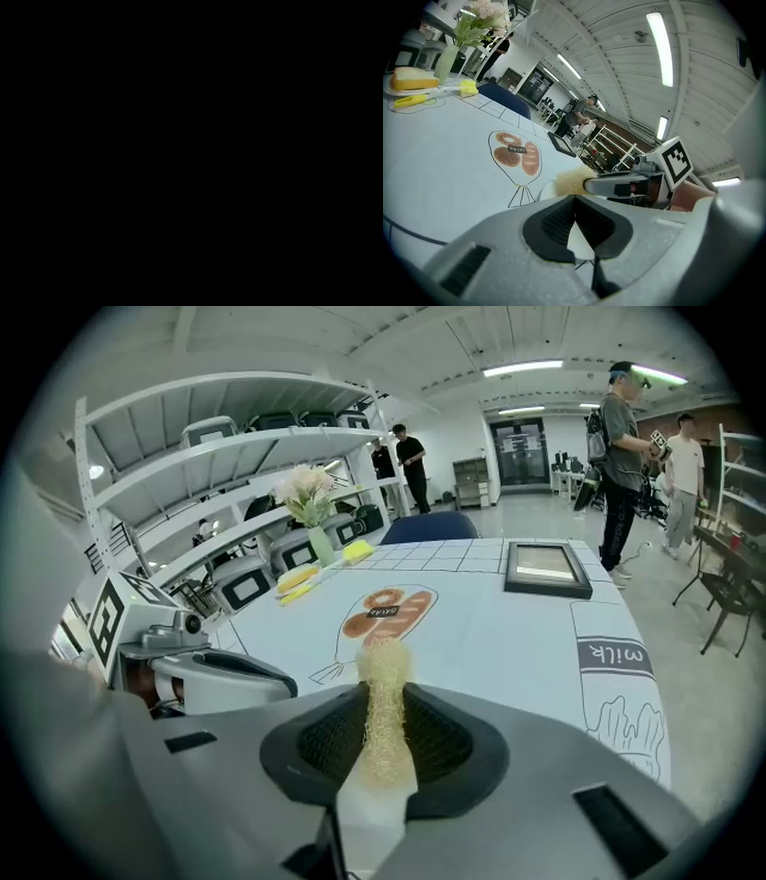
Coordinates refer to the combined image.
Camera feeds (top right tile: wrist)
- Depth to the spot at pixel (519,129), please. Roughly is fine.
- 0.27 meters
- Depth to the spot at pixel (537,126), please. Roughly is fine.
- 0.43 meters
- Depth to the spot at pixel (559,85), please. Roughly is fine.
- 4.13 meters
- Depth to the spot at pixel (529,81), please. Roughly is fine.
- 3.68 meters
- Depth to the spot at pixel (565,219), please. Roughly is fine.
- 0.08 meters
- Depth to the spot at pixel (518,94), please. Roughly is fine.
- 3.85 meters
